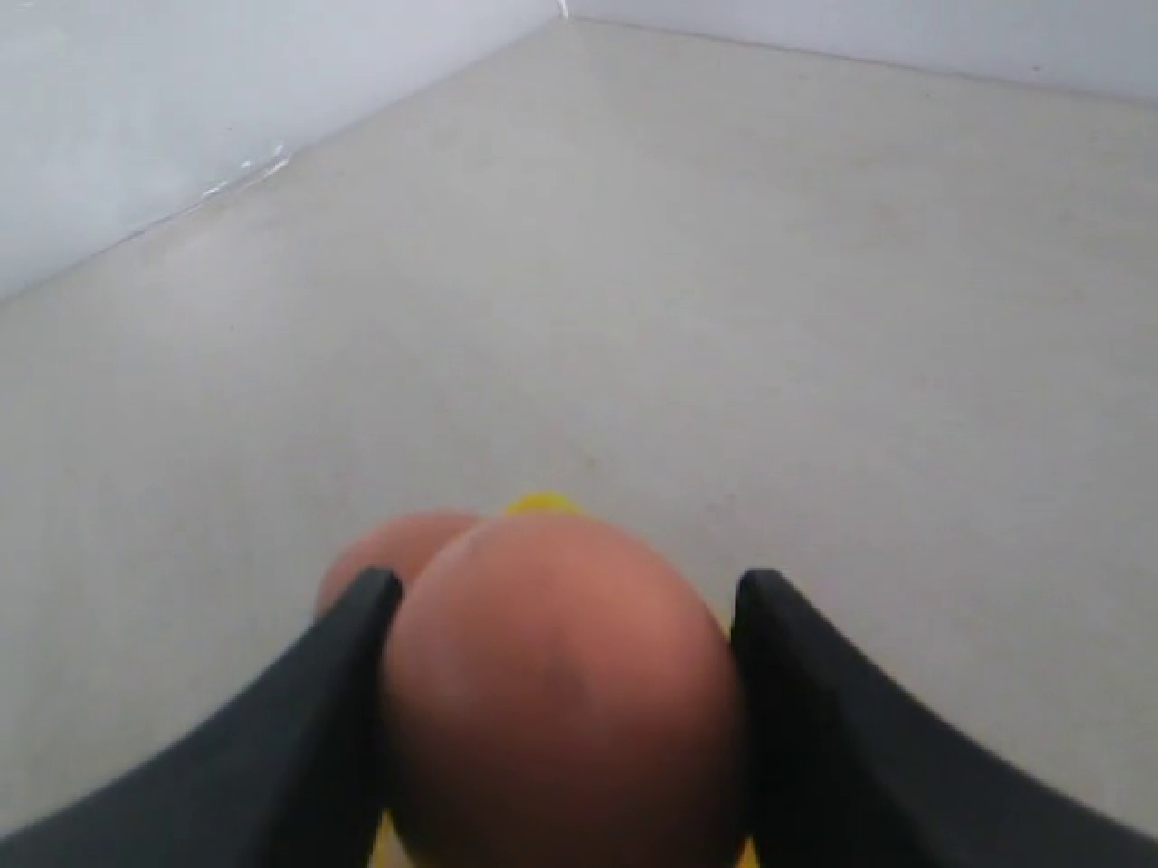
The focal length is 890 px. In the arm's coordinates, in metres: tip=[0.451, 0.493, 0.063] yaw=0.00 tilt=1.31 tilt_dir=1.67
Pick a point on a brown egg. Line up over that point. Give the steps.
Brown egg: at (561, 682)
Spot straight below the gripper: (572, 631)
Gap right in the picture ≈ 0.007 m
Gap up in the picture ≈ -0.025 m
Picture right, in the arm's axes = (cos(yaw), sin(yaw)) = (cos(0.00), sin(0.00)) = (1.000, 0.000)
Picture up, in the arm's axes = (-sin(yaw), cos(yaw)) = (0.000, 1.000)
Move = gap right × picture right + gap up × picture up = 0.007 × (1.000, 0.000) + (-0.025) × (0.000, 1.000) = (0.007, -0.025) m
Target = tip + move = (0.451, 0.493) + (0.007, -0.025) = (0.458, 0.468) m
Distance to move = √(0.007² + (-0.025)²) = 0.026 m
Already lined up (within 0.02 m)? 0.026 ≥ 0.02, so no
